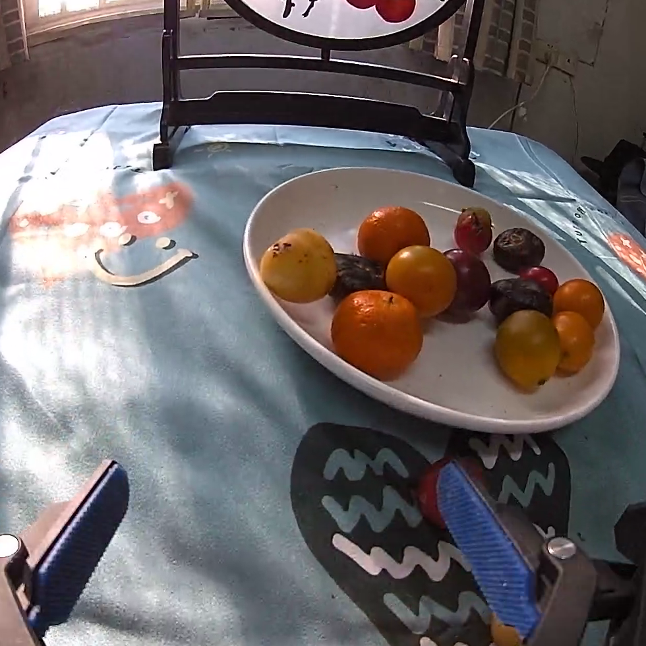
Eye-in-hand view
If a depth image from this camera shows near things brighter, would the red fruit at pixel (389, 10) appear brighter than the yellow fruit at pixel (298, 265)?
No.

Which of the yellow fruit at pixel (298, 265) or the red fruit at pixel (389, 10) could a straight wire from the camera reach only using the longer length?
The red fruit.

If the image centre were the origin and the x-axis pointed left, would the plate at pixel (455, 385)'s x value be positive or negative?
Negative.

